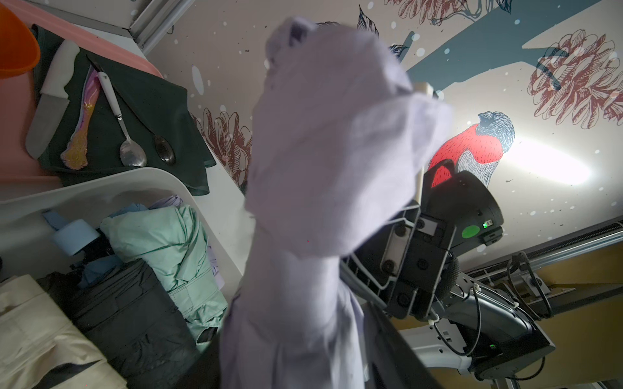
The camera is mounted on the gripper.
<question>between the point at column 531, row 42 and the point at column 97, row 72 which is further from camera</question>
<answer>The point at column 531, row 42</answer>
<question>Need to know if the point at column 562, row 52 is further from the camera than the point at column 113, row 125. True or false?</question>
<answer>True</answer>
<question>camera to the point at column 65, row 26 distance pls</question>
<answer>Around 359 millimetres</answer>
